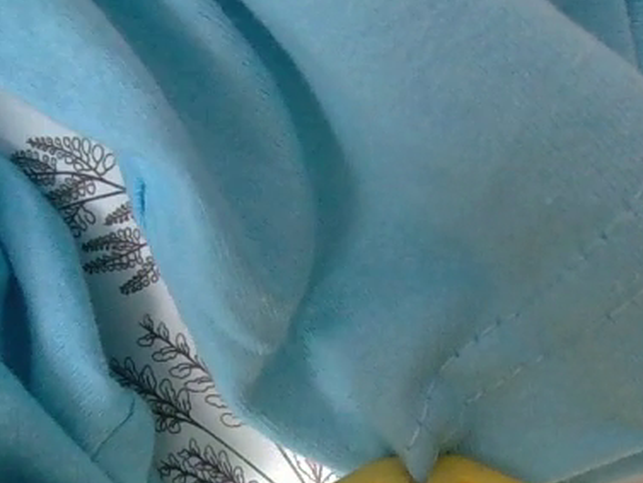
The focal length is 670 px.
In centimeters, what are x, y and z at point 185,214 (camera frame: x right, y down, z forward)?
(-1.6, -0.3, 8.3)

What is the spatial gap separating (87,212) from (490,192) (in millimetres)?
66

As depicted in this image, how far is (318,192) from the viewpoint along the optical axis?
0.272ft

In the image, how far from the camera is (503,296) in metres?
0.077

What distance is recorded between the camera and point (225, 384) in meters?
0.095

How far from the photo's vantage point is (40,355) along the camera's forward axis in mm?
100

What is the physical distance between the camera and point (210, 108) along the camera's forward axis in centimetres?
8.4

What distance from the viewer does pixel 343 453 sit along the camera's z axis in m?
0.092

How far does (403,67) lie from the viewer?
0.237 ft

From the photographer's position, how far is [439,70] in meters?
0.071

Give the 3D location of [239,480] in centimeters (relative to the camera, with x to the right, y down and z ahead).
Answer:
(-1.3, 3.8, 10.8)

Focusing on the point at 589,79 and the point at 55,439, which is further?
the point at 55,439

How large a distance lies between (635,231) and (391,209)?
0.091 feet

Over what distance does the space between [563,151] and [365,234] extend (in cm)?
2.5

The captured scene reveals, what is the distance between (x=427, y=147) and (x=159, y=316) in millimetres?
55

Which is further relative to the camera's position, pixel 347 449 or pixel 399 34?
pixel 347 449

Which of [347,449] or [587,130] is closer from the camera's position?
[587,130]

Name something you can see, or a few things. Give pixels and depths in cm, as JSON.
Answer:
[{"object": "light-blue t-shirt", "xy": [543, 258], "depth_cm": 7.4}]
